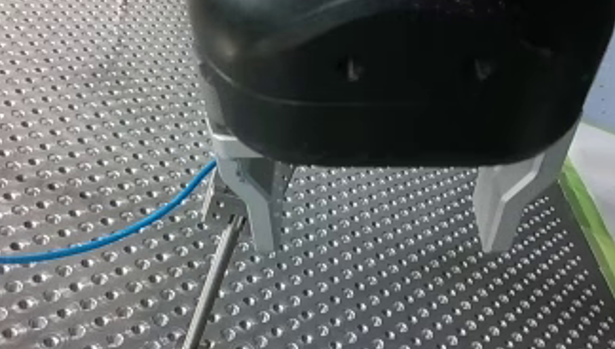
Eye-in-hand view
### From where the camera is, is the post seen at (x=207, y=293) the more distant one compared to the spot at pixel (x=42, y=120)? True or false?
False.

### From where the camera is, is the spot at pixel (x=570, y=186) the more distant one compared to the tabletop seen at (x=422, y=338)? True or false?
True.

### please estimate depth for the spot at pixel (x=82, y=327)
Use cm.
Around 32.0 cm.

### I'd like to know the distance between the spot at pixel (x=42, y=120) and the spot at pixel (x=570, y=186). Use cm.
Around 56.2 cm.

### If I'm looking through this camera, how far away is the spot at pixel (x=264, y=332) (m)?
Around 0.358 m.

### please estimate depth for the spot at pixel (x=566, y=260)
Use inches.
Around 21.4 in.

